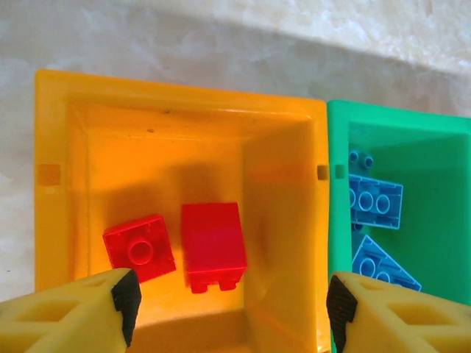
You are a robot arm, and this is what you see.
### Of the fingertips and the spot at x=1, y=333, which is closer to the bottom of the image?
the spot at x=1, y=333

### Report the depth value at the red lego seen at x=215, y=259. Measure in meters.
0.148

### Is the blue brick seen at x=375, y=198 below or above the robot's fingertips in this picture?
above

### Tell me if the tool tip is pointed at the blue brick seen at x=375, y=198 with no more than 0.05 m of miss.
no

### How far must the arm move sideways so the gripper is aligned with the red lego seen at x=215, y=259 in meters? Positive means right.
-0.009

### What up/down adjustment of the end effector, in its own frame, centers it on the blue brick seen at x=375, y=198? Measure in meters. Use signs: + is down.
0.027

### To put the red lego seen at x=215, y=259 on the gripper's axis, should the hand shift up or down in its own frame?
down

